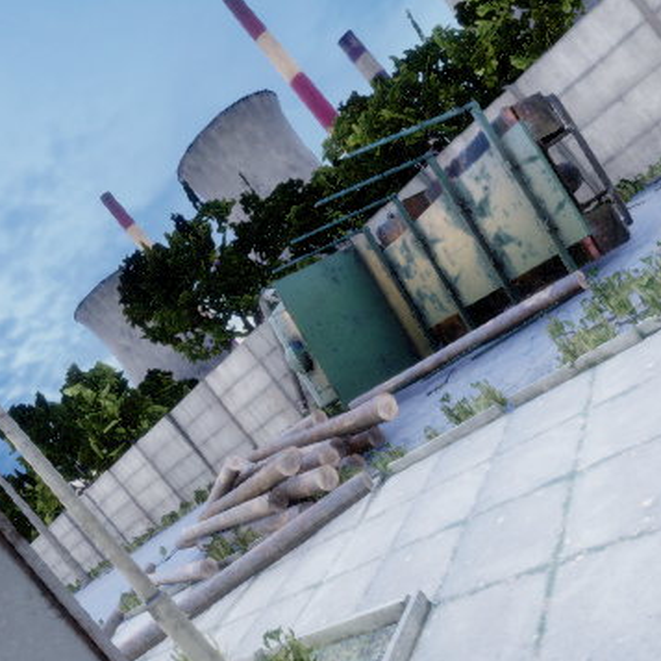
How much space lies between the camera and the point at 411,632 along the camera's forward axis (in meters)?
3.84

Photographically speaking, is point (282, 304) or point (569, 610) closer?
point (569, 610)

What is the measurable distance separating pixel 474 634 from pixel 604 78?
44.4 feet

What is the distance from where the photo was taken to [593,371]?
5953 mm

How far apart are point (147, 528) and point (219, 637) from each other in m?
21.6

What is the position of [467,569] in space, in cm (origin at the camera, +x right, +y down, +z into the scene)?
(99, 174, 422)

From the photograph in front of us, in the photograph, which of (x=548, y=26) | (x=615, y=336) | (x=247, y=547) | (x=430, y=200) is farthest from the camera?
(x=548, y=26)

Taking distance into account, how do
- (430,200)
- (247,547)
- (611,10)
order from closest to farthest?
1. (247,547)
2. (430,200)
3. (611,10)

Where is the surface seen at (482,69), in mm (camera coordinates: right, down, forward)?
(4007, -6873, 16432)

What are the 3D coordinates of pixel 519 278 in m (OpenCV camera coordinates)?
(3.36, -0.88, 10.80)

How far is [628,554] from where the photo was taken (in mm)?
3179

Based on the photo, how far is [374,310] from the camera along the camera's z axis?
45.9ft

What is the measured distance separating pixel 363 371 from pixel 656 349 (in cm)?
841

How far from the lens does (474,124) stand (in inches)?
598

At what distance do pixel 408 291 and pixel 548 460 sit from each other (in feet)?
28.3

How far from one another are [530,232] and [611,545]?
23.7 feet

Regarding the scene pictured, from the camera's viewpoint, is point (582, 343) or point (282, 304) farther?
point (282, 304)

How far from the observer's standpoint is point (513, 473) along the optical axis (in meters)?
5.13

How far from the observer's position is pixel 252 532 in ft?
31.5

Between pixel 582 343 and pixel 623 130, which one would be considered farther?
pixel 623 130

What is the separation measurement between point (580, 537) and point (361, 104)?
16.9m

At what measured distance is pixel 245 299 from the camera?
2337 centimetres

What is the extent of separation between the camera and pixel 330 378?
13126 mm
